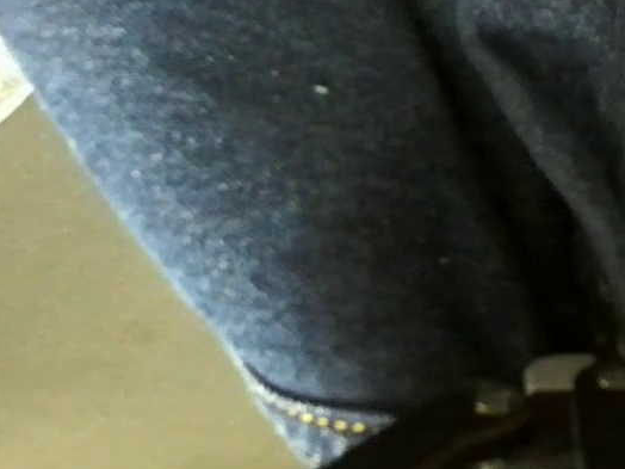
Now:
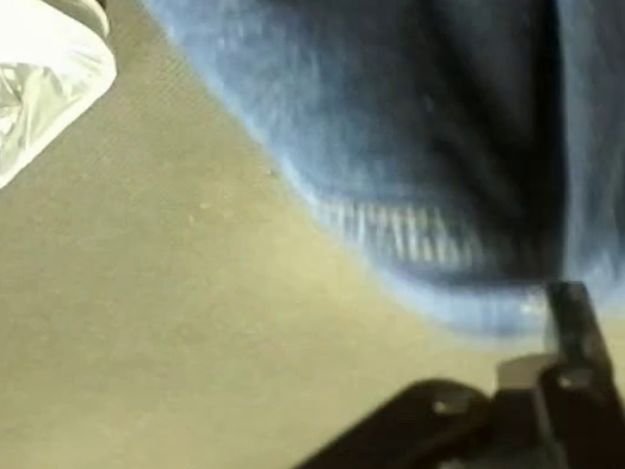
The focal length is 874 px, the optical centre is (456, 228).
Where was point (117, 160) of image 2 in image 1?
[58, 156]
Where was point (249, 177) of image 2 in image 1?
hidden
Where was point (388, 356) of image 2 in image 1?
hidden
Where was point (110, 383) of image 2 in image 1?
[59, 385]
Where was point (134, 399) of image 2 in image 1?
[85, 400]
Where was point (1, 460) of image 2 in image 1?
out of view
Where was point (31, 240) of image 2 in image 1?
out of view
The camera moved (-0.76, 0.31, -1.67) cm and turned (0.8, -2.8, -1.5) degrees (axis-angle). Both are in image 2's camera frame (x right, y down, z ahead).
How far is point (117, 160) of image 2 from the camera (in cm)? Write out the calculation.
In image 1: (58, 156)
Lens distortion: small
With the camera's turn undone = (58, 156) rotated by (-0.8, 2.8, 1.5) degrees = (111, 160)
Disparity in x = 111 - 117 = -6 px, too small to triangulate
Estimated depth ~ 188.8 cm
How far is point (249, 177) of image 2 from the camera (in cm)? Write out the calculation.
In image 1: hidden, so can't triangulate
Estimated depth ~ 197.0 cm
